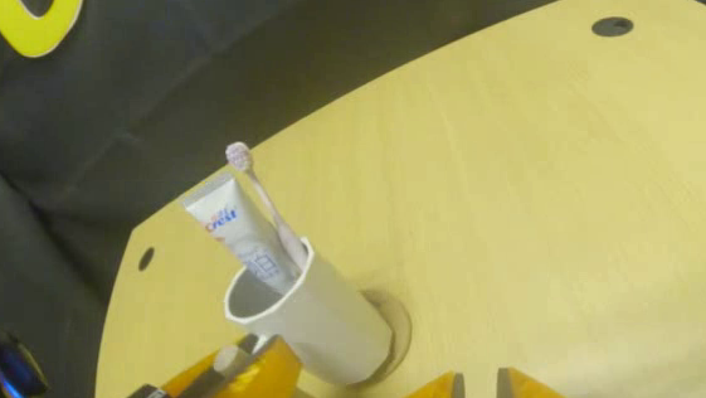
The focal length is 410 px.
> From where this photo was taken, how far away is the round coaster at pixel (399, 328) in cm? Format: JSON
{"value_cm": 31}
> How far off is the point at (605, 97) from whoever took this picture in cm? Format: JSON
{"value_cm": 35}
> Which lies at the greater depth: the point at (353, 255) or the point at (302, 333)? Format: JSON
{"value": "point at (353, 255)"}
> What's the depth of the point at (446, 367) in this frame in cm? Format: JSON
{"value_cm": 27}
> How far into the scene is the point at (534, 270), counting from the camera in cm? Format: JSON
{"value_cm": 28}
